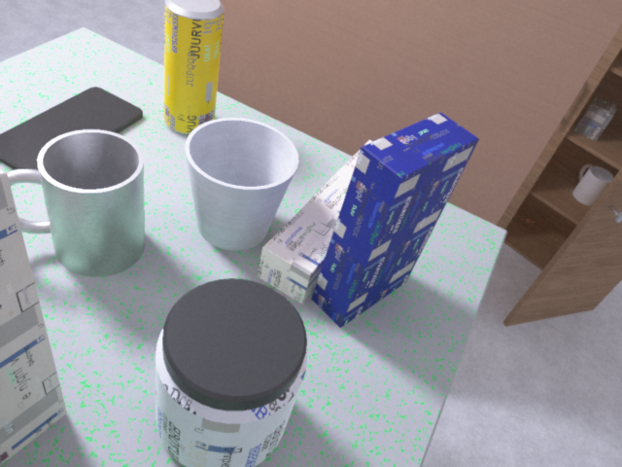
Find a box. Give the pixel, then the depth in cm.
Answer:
[390,213], 35.3 cm

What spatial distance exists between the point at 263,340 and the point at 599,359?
4.311ft

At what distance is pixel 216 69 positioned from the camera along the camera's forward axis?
536 millimetres

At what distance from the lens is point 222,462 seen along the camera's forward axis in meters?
0.325

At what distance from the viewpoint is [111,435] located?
0.349 metres

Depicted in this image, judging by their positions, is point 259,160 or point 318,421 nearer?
point 318,421

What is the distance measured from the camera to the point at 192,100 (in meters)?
0.542

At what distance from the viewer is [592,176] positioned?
142.3 cm

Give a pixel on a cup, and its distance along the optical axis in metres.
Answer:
(243, 165), 0.495 metres

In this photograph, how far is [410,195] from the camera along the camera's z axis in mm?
357

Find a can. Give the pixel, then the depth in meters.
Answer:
(191, 62), 0.513 meters

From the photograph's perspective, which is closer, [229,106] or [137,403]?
[137,403]

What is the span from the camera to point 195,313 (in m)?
0.308

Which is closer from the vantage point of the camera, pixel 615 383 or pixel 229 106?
pixel 229 106

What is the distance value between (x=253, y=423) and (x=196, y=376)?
4.2 centimetres

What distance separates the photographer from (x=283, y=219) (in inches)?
20.35

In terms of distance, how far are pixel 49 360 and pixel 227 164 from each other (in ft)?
0.790

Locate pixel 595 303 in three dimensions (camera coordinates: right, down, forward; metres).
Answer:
(0.749, 0.183, 1.440)

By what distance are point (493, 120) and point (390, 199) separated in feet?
1.526

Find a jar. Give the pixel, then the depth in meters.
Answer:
(227,373), 0.286 meters

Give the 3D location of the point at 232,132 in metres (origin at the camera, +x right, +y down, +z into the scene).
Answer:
(-0.068, -0.087, 0.474)
